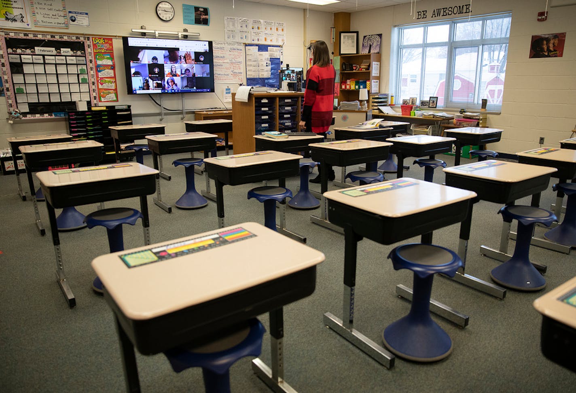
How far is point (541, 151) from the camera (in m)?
3.377
